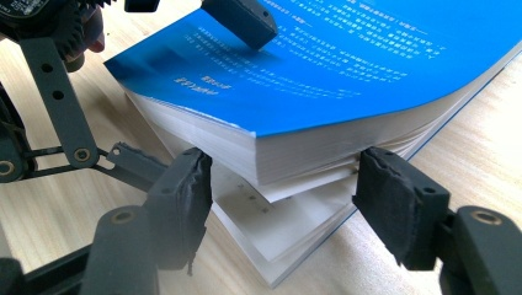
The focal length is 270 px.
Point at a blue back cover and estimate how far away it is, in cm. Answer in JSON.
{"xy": [363, 58], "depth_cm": 14.3}
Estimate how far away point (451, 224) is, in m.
0.07
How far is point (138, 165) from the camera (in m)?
0.12
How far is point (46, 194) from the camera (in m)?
0.16
